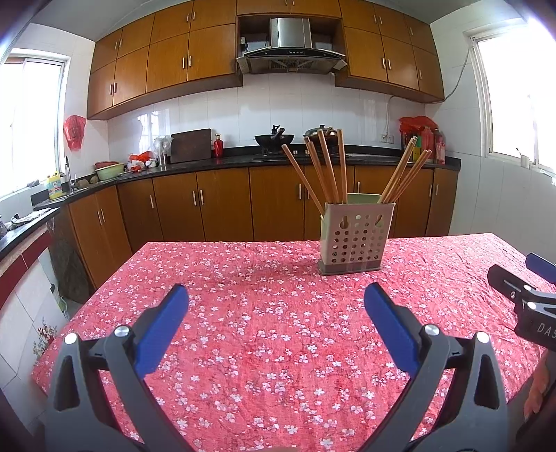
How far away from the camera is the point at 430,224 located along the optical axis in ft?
5.505

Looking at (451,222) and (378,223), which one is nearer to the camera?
(378,223)

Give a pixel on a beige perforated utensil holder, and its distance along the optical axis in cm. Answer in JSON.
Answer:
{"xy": [354, 240], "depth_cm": 38.5}

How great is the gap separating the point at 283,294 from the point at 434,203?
1.936 m

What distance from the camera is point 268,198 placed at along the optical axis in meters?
1.548

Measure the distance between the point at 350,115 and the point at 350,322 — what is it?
6.962ft

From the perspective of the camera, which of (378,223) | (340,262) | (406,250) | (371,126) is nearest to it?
(378,223)

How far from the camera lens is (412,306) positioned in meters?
0.297

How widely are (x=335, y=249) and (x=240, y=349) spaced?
0.802 feet

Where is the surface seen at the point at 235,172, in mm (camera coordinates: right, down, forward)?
(-298, -387, 1465)

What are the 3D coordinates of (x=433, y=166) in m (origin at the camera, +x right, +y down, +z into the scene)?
(1.387, -0.538, 1.478)

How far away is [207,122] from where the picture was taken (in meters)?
1.846

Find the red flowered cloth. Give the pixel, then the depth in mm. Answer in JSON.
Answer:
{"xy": [263, 333], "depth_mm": 278}

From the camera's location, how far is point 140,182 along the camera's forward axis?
144.8 centimetres

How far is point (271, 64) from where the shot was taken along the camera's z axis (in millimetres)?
1453

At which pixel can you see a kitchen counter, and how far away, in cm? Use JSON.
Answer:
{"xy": [243, 161], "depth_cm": 146.6}

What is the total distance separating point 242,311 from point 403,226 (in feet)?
5.942

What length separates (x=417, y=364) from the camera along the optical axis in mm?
53

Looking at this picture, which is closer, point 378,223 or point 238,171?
point 378,223

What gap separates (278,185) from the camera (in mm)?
1515
